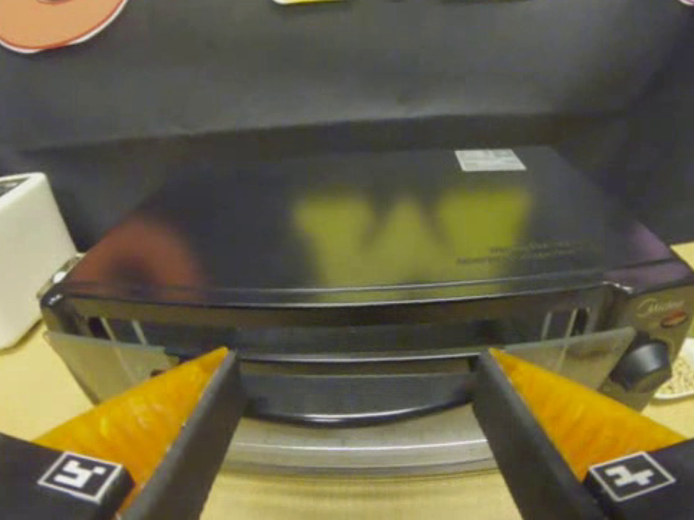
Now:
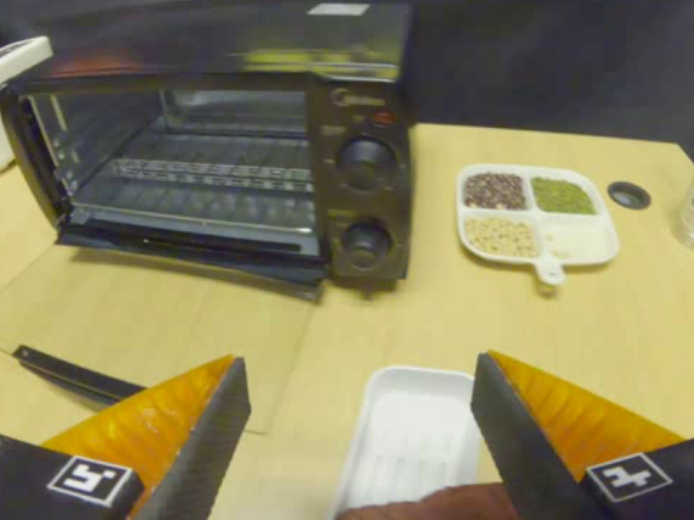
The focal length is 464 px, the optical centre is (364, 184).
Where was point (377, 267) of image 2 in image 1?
hidden
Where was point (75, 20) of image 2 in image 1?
[77, 152]
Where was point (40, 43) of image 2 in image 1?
[38, 185]
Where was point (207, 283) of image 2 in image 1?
[400, 508]
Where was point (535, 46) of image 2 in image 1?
[609, 161]
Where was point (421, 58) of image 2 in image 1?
hidden
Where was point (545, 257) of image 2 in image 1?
out of view
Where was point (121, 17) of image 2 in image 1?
[136, 148]
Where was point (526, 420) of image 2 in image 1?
on the gripper
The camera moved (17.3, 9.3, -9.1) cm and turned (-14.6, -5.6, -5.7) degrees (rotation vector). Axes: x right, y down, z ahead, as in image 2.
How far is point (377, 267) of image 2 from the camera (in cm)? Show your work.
In image 1: hidden, so can't triangulate
Depth by eye ≈ 35.6 cm
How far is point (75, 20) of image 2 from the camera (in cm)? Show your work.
In image 1: (77, 152)
Lens distortion: too large to triangulate
Depth by eye ≈ 66.9 cm
